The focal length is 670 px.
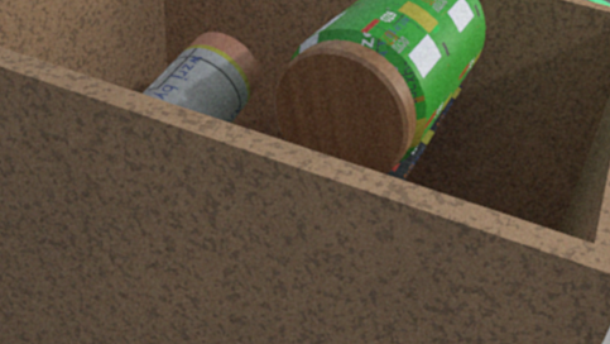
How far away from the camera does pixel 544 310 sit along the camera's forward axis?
22.2 cm

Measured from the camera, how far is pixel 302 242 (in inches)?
10.17

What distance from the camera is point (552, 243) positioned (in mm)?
215

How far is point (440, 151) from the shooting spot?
1.773 feet

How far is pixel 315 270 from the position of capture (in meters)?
0.262

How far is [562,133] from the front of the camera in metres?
0.485

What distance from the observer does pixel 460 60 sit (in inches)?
14.76

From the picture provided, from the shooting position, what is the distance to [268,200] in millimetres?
256
